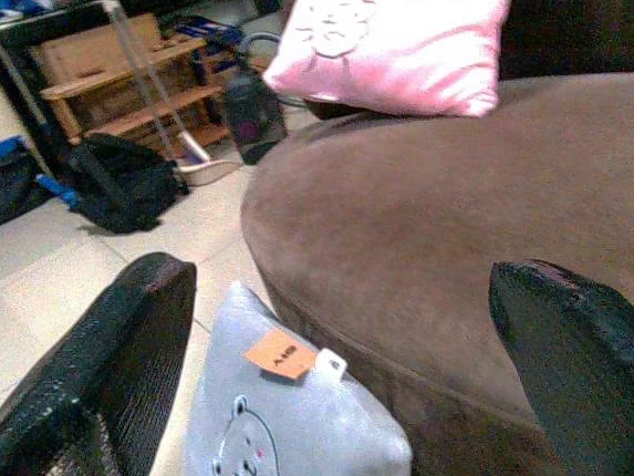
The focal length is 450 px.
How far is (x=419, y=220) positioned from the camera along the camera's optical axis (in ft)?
1.191

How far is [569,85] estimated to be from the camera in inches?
20.89

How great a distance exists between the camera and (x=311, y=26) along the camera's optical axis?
50.2 cm

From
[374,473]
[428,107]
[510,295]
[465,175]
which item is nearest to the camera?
[510,295]

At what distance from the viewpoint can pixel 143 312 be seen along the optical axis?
7.1 cm

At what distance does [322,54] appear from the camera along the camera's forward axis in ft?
1.652

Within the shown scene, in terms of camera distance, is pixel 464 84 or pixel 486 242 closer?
pixel 486 242

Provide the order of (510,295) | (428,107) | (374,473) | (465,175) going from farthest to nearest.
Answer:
1. (428,107)
2. (465,175)
3. (374,473)
4. (510,295)

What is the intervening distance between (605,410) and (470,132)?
0.422m

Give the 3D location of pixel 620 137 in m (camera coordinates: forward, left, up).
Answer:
(0.380, -0.256, 0.085)

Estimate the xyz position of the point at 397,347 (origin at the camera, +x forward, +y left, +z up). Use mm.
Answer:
(315, -57, -77)

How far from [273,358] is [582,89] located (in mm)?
456

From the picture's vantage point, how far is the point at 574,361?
0.073m

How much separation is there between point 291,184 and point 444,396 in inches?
11.28

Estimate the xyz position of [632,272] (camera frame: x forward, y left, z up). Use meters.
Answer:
(0.270, -0.190, -0.021)

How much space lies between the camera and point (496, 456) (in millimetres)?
280

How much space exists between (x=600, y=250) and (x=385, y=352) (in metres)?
0.156

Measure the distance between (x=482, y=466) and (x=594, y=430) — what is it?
0.265 meters

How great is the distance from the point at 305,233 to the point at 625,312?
0.357 metres

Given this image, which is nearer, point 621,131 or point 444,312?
point 444,312

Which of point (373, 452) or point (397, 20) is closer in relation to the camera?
point (373, 452)

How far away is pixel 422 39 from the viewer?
18.83 inches

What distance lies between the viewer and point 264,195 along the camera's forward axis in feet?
1.701
